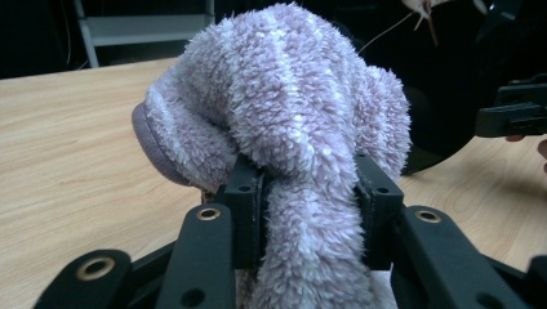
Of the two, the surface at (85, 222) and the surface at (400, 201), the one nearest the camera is the surface at (400, 201).
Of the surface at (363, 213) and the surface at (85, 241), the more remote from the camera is the surface at (85, 241).
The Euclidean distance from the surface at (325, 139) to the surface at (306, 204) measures 1.9 cm.
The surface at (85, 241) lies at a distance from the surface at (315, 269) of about 18.7 cm.
